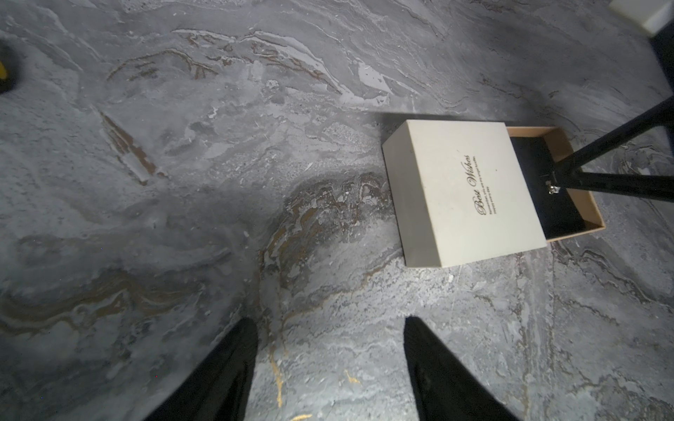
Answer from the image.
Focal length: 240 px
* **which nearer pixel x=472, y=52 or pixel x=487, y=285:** Pixel x=487, y=285
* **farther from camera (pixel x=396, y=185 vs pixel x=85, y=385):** Pixel x=396, y=185
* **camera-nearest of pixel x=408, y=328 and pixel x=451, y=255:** Pixel x=408, y=328
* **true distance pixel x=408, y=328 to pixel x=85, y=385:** 6in
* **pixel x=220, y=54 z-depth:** 7in
